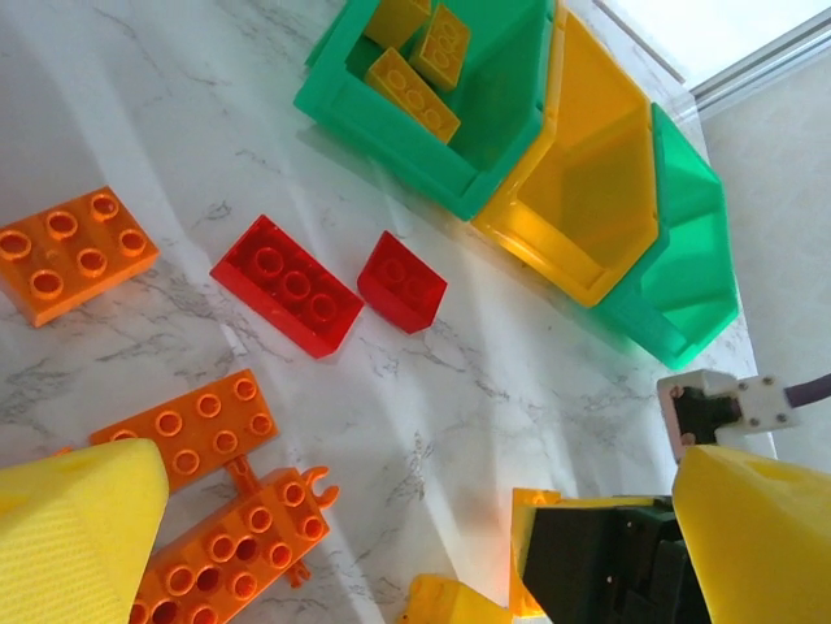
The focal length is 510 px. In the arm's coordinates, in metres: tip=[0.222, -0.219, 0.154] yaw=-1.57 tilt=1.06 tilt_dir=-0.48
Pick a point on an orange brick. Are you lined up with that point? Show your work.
Orange brick: pixel (65, 254)
Going straight down, the gripper lands at: (197, 482)
Gap right in the picture: about -0.060 m
Gap up in the picture: about 0.074 m
Picture right, in the arm's axes = (cos(yaw), sin(yaw)) = (cos(-1.57), sin(-1.57)) = (0.001, -1.000)
Picture up, in the arm's axes = (-sin(yaw), cos(yaw)) = (1.000, 0.001)
Move = gap right * picture right + gap up * picture up = -0.060 * (0.001, -1.000) + 0.074 * (1.000, 0.001) = (0.074, 0.060) m
Target = tip + move = (0.222, -0.219) + (0.074, 0.060) = (0.296, -0.159) m
Length of the move = sqrt(0.074^2 + 0.060^2) = 0.095 m
Lined up (within 0.02 m)? 0.095 >= 0.02, so no
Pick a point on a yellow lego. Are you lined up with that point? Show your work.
Yellow lego: pixel (391, 77)
Going straight down, the gripper lands at: (197, 482)
Gap right in the picture: about 0.072 m
Gap up in the picture: about 0.238 m
Picture right, in the arm's axes = (cos(yaw), sin(yaw)) = (cos(-1.57), sin(-1.57)) = (0.001, -1.000)
Picture up, in the arm's axes = (-sin(yaw), cos(yaw)) = (1.000, 0.001)
Move = gap right * picture right + gap up * picture up = 0.072 * (0.001, -1.000) + 0.238 * (1.000, 0.001) = (0.238, -0.072) m
Target = tip + move = (0.222, -0.219) + (0.238, -0.072) = (0.460, -0.291) m
Length of the move = sqrt(0.238^2 + (-0.072)^2) = 0.249 m
Lined up (within 0.02 m)? 0.249 >= 0.02, so no
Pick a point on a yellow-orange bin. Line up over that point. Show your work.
Yellow-orange bin: pixel (573, 211)
Going straight down, the gripper lands at: (197, 482)
Gap right in the picture: about 0.255 m
Gap up in the picture: about 0.218 m
Picture right, in the arm's axes = (cos(yaw), sin(yaw)) = (cos(-1.57), sin(-1.57)) = (0.001, -1.000)
Picture up, in the arm's axes = (-sin(yaw), cos(yaw)) = (1.000, 0.001)
Move = gap right * picture right + gap up * picture up = 0.255 * (0.001, -1.000) + 0.218 * (1.000, 0.001) = (0.218, -0.255) m
Target = tip + move = (0.222, -0.219) + (0.218, -0.255) = (0.440, -0.474) m
Length of the move = sqrt(0.218^2 + (-0.255)^2) = 0.335 m
Lined up before moving (within 0.02 m)? 0.335 >= 0.02, so no
